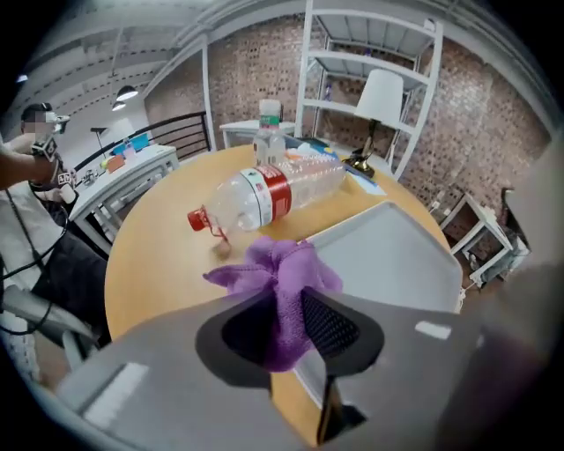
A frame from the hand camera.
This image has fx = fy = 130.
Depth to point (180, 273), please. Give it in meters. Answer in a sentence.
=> The distance between the lens and point (180, 273) is 0.171 m.
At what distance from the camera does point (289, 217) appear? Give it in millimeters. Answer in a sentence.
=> Relative to the camera, point (289, 217) sits at a depth of 273 mm.
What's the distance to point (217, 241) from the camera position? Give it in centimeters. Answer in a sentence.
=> From the viewpoint of this photo, point (217, 241) is 21.9 cm away.
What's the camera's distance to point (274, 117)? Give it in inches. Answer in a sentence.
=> Point (274, 117) appears at a camera distance of 8.7 in.
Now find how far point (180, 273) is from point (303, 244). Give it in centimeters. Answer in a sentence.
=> Measured in 3D, the distance from point (303, 244) to point (180, 273) is 19.9 cm.
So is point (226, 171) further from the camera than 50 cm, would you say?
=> No
